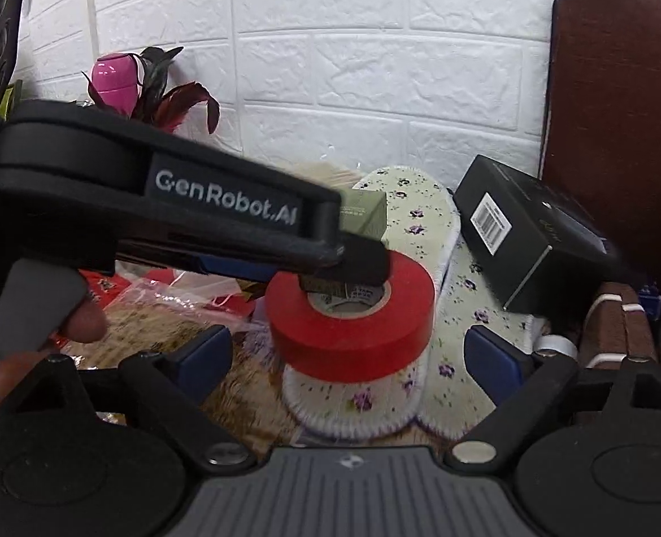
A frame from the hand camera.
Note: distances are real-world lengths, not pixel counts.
The point at 601,125 and the point at 438,304 sit about 18.2 centimetres from each other.
The estimated depth of the point at 392,140 from the camera is 35.6 centimetres.
In the comparison between the point at 580,393 and the point at 603,91, the closer to the camera is the point at 580,393.
